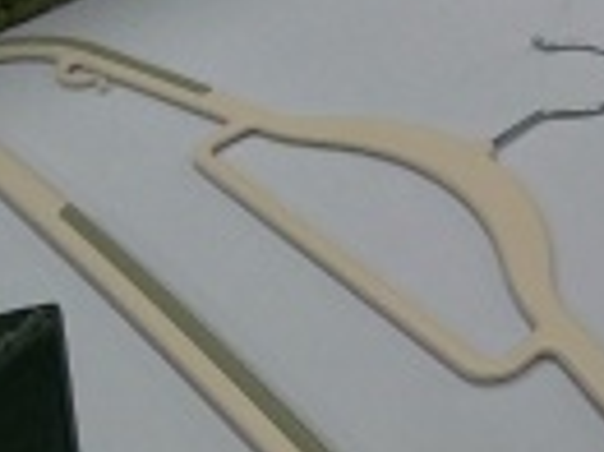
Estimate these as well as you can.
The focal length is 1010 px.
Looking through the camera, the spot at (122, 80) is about 40.8 centimeters away.
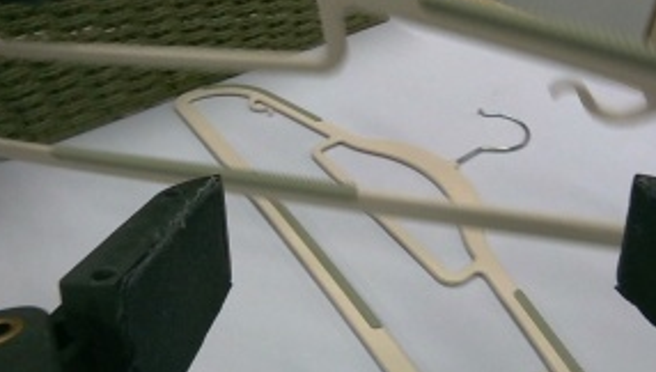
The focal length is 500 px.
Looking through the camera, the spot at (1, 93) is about 37.0 centimeters away.
